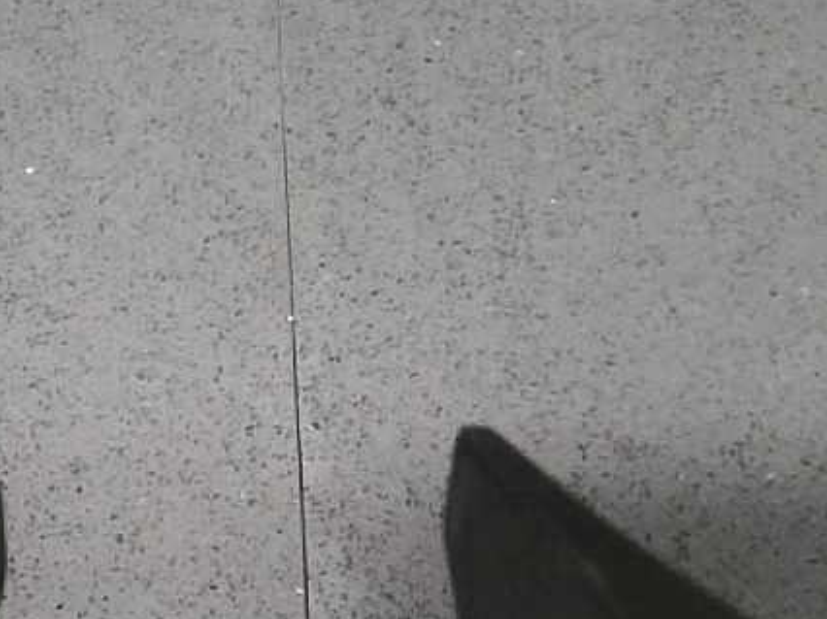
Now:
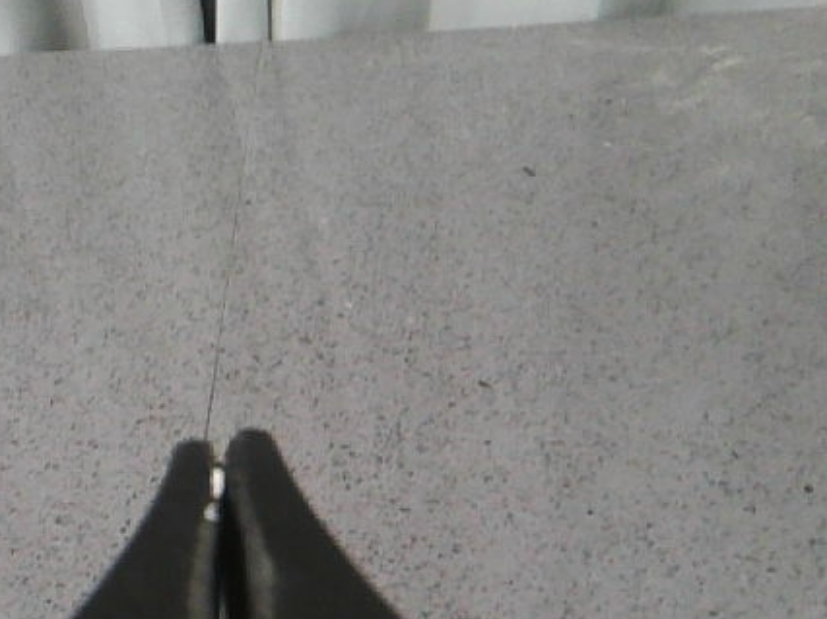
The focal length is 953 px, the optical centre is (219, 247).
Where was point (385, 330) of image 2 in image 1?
[488, 73]
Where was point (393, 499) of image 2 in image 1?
[525, 305]
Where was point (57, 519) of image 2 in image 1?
[139, 373]
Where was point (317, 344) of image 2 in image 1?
[404, 104]
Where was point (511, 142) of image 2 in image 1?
out of view
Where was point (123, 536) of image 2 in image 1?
[217, 388]
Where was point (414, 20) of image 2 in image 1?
out of view
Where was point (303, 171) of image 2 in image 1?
out of view
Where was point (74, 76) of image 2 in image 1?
out of view
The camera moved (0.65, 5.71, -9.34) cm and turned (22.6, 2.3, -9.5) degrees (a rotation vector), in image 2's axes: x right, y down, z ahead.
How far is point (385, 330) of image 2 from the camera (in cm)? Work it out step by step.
Match in image 1: (488, 73)
Lens distortion: small
Corrected for the turn = (488, 73) rotated by (-22.6, -2.3, 9.5) degrees = (444, 497)
Disparity in y = 497 - 330 = 167 px
Pixels from centre = 497 - 247 = 250 px
Depth = (focal length * move down - pixels from centre * move ahead) / disparity = (953 * 5.71 - 250 * (-9.34)) / 167 = (5441.63 - (-2335)) / 167 = 7776.63 / 167 = 46.6 cm
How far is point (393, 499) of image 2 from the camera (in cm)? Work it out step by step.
Match in image 1: (525, 305)
Lens distortion: small
Corrected for the turn = (525, 305) rotated by (-22.6, -2.3, 9.5) degrees = (469, 764)
Disparity in y = 764 - 499 = 265 px
Pixels from centre = 764 - 247 = 517 px
Depth = (focal length * move down - pixels from centre * move ahead) / disparity = (953 * 5.71 - 517 * (-9.34)) / 265 = (5441.63 - (-4828.78)) / 265 = 10270.41 / 265 = 38.8 cm
